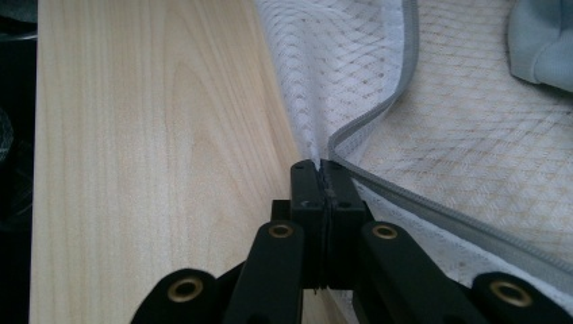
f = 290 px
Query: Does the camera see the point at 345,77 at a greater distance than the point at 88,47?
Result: no
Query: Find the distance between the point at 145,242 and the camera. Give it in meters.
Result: It's roughly 0.109 meters from the lens.
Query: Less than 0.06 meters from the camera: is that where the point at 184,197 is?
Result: no
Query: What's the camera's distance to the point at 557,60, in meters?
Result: Depth: 0.126 meters.
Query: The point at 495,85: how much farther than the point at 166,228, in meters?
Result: It's 0.024 meters farther away.
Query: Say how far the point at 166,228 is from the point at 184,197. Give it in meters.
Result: Approximately 0.013 meters.
